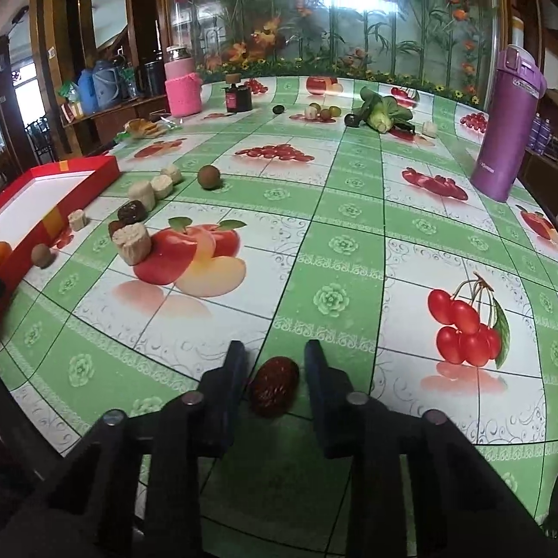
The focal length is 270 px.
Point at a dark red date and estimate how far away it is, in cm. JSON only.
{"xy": [274, 385], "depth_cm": 11.0}
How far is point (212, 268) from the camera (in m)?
0.17
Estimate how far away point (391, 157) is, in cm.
29.7
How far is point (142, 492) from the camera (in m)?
0.08
